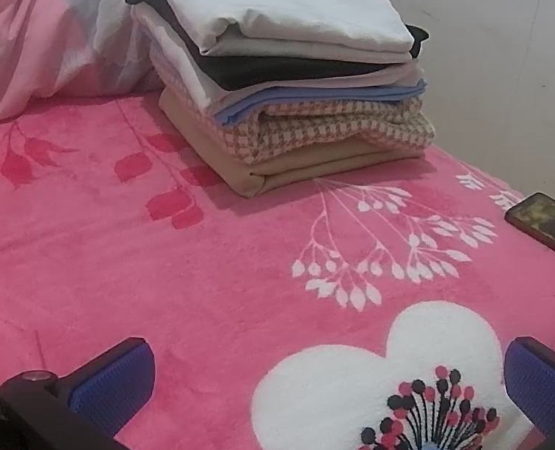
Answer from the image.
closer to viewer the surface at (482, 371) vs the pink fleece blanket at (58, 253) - the surface at (482, 371)
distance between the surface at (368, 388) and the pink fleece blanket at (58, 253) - 10.1 inches
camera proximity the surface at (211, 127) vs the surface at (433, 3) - the surface at (211, 127)
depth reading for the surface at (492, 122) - 50.7 inches
